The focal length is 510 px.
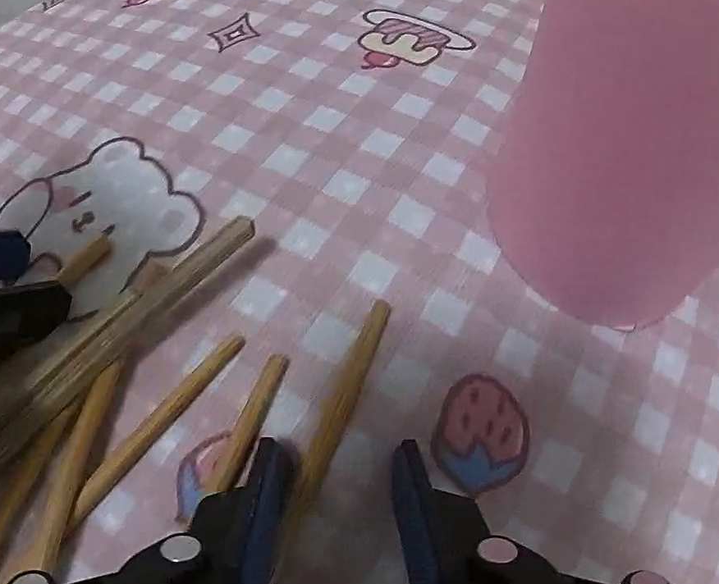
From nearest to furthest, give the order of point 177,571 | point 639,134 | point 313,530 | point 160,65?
point 177,571 < point 639,134 < point 313,530 < point 160,65

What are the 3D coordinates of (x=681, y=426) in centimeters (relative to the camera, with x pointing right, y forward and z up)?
(10.0, 12.9, -3.9)

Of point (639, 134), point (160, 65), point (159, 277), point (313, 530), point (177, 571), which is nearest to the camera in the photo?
point (177, 571)

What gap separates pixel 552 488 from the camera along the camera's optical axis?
0.121m

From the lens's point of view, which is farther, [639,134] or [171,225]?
[171,225]

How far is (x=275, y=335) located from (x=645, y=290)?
105 mm

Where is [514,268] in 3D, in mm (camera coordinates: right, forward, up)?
(48, 153, 8)

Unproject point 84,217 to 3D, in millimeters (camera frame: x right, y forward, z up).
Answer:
(-96, 159, 28)

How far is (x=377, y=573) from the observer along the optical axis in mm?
111

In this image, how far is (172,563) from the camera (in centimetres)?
6.9

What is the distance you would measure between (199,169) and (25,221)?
0.232ft

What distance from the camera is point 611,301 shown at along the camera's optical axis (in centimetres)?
13.4

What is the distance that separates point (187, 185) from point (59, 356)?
7.3cm

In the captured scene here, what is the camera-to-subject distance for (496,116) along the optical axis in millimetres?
186

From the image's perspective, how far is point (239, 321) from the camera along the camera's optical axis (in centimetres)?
14.2

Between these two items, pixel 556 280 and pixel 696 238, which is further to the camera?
pixel 556 280

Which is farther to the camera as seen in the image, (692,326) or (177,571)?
(692,326)

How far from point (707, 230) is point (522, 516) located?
0.279 feet

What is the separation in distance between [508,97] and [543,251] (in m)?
0.088

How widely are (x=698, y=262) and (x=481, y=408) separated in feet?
0.236

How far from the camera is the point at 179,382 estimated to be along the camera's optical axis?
0.435 feet

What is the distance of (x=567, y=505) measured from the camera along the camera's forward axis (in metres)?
0.119

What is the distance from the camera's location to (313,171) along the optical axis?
169 mm
